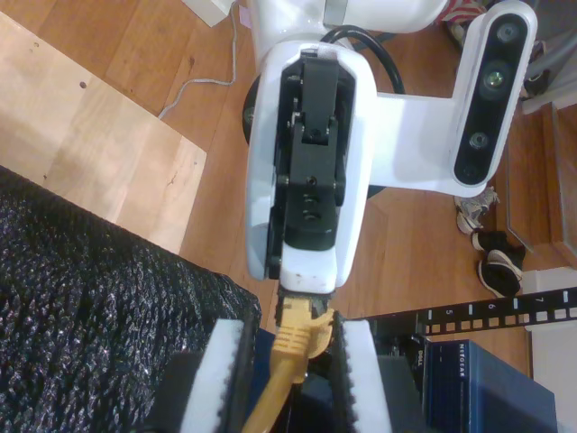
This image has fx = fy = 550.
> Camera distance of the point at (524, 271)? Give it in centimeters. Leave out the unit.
313.6
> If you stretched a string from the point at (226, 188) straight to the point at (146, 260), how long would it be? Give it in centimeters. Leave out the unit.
133.5
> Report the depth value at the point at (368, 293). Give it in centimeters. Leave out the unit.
215.5
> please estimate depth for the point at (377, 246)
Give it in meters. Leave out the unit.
2.268
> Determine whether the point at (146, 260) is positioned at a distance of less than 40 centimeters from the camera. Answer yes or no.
no
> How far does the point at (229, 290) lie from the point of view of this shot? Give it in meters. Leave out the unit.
0.608
